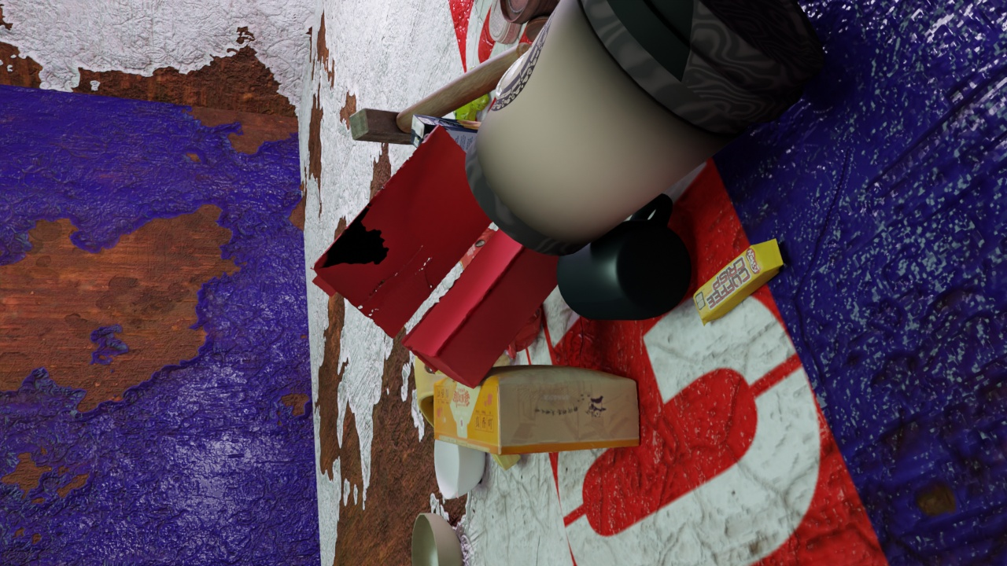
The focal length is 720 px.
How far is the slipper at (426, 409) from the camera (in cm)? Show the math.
Edge pixels: (505, 353), (505, 469)
Physical span across the view ≈ 15.9 cm
Span in pixels = 469 − 353 = 116 px
Depth = focal length × physical span / span in pixels = 720 × 15.9 / 116 = 98.7 cm
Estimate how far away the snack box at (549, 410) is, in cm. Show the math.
Edge pixels: (433, 409), (638, 409)
Physical span across the view ≈ 20.9 cm
Span in pixels = 638 − 433 = 205 px
Depth = focal length × physical span / span in pixels = 720 × 20.9 / 205 = 73.4 cm
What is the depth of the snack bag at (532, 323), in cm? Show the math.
Edge pixels: (477, 240), (530, 345)
Physical span across the view ≈ 14.8 cm
Span in pixels = √((530 − 477)² + (345 − 240)²) = 118 px
Depth = focal length × physical span / span in pixels = 720 × 14.8 / 118 = 90.3 cm
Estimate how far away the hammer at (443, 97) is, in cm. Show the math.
Edge pixels: (349, 123), (529, 47)
Physical span across the view ≈ 26.8 cm
Span in pixels = √((529 − 349)² + (123 − 47)²) = 195 px
Depth = focal length × physical span / span in pixels = 720 × 26.8 / 195 = 99.0 cm
